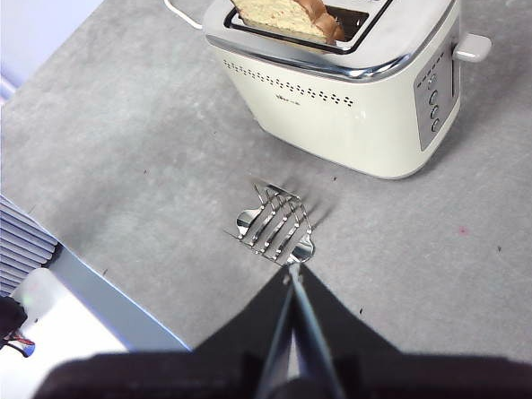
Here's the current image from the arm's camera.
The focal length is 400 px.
Input: How far should the fingers shift up or down, in the wrist frame, to be in line with the toaster located at (370, 100) in centimeters? Return JSON. Positive means up.
Output: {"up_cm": 2.3}
Input: Estimate the distance between the camera and the bread located at (285, 8). I need it in centimeters. Return JSON.
Output: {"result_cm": 34.8}
Input: Which direction along the image's vertical axis must the gripper shift to point at the bread located at (285, 8)? Return JSON.
Output: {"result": "up"}
Input: If the hand keeps moving straight where it points, how far until the fingertips are level with the toaster located at (370, 100) in centimeters? Return JSON.
Output: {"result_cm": 24.6}
